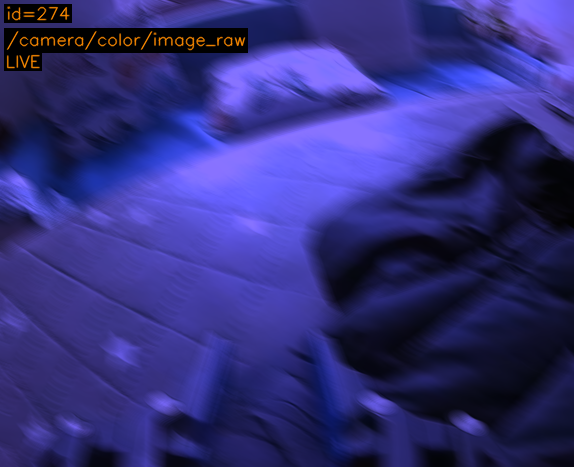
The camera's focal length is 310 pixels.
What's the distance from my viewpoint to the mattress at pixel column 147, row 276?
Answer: Approx. 0.241 metres.
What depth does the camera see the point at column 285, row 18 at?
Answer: Approx. 1.261 metres.
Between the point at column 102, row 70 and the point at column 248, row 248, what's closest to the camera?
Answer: The point at column 248, row 248.
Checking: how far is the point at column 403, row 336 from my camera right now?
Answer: Approx. 0.116 metres.
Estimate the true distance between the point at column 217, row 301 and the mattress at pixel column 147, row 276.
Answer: Approx. 0.071 metres.
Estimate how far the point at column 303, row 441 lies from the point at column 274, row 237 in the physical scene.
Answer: Approx. 0.184 metres.
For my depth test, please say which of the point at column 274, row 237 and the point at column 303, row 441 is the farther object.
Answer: The point at column 274, row 237.
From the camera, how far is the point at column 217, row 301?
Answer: Approx. 0.221 metres.
